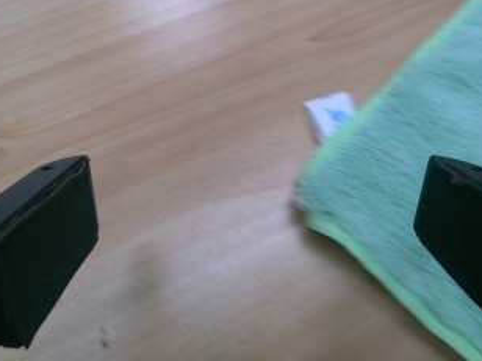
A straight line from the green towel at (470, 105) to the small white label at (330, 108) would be 2.6 in long.
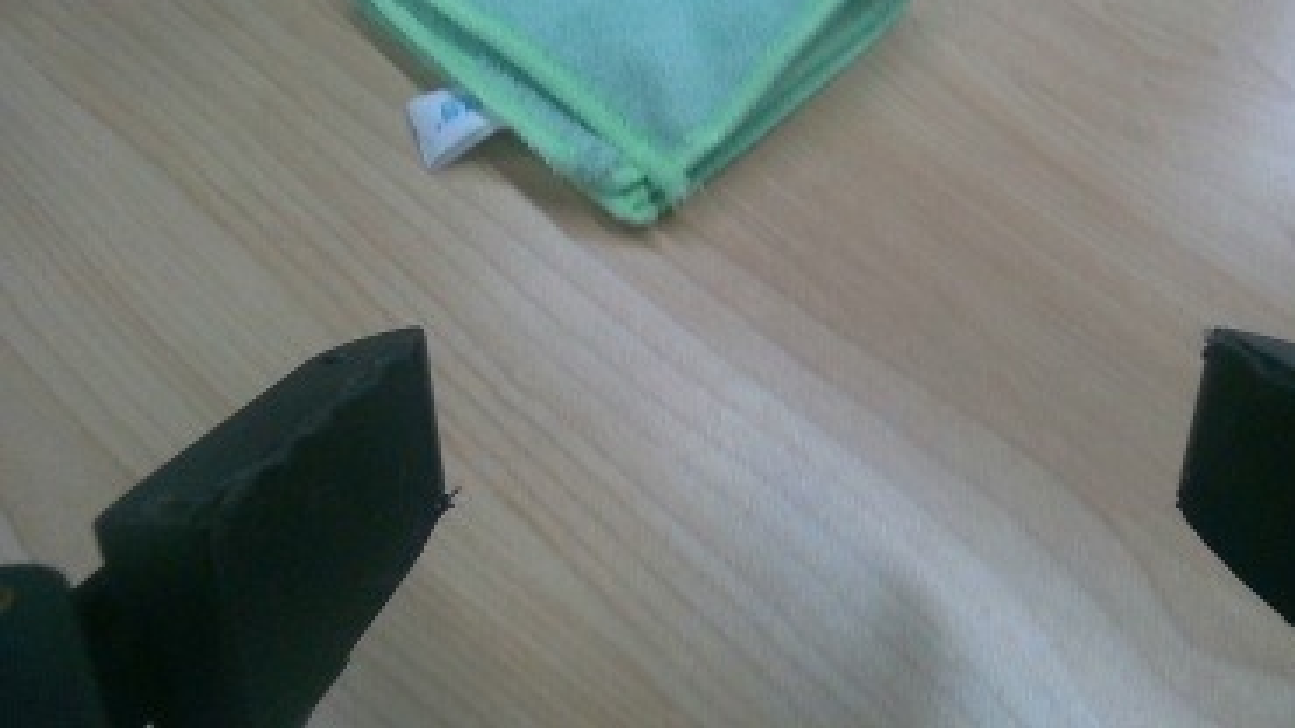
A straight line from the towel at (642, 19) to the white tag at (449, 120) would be 2.2 in long.
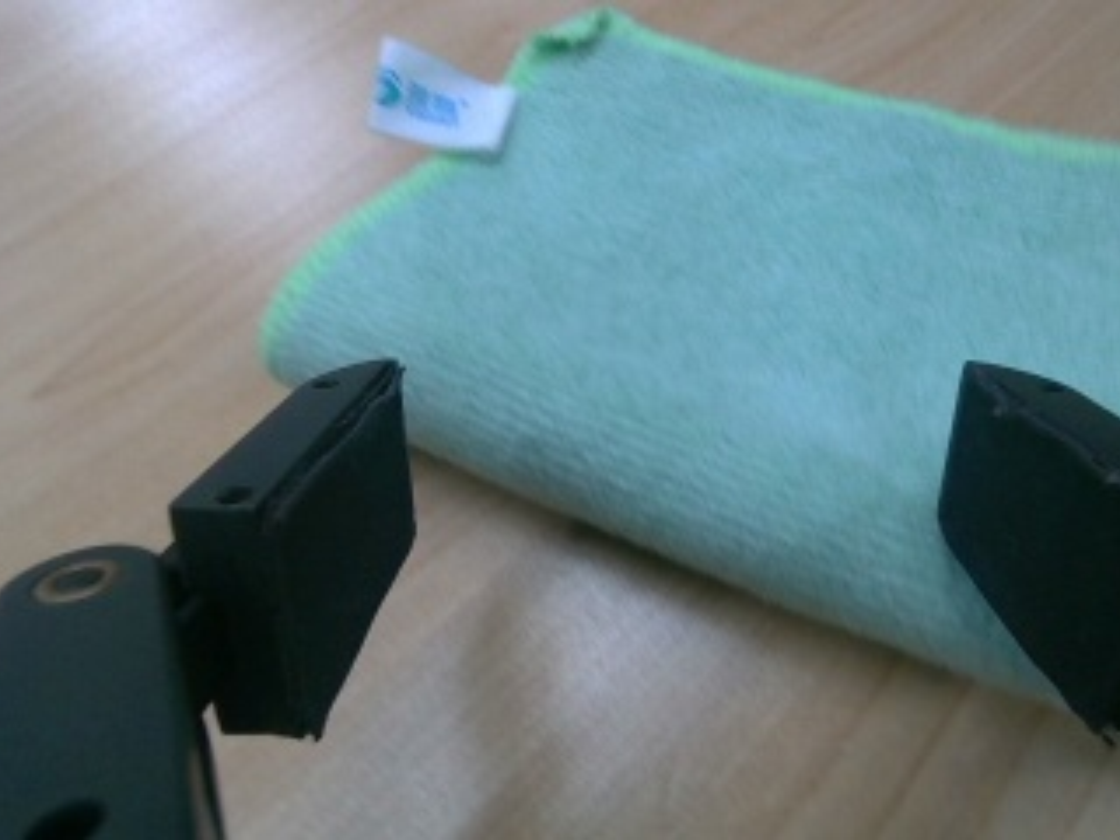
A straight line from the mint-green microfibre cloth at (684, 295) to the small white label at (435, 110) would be 2.9 in long.
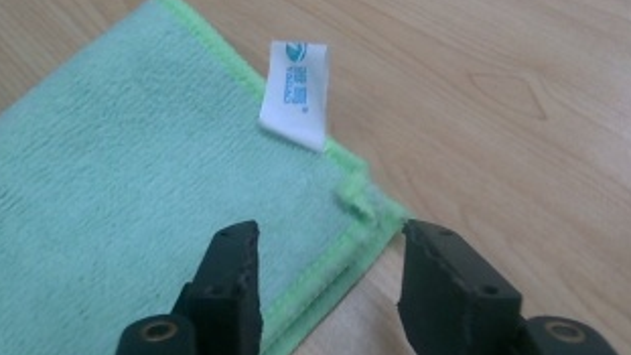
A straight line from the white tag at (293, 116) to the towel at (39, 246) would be 3.4 in long.
